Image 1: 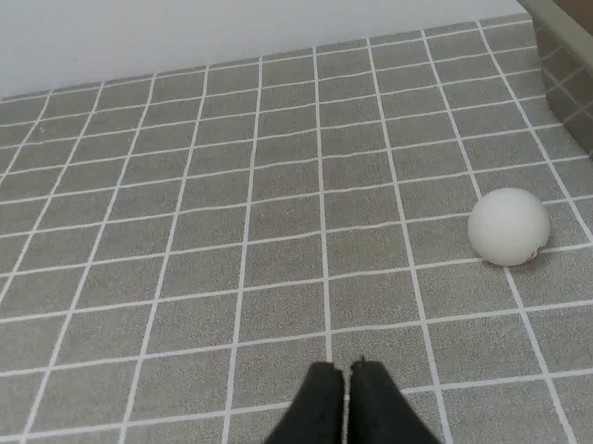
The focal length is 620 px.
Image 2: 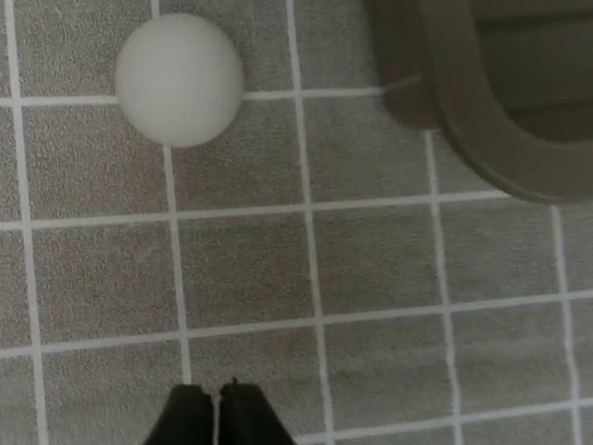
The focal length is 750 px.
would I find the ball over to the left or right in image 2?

left

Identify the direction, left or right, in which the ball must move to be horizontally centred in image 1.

left

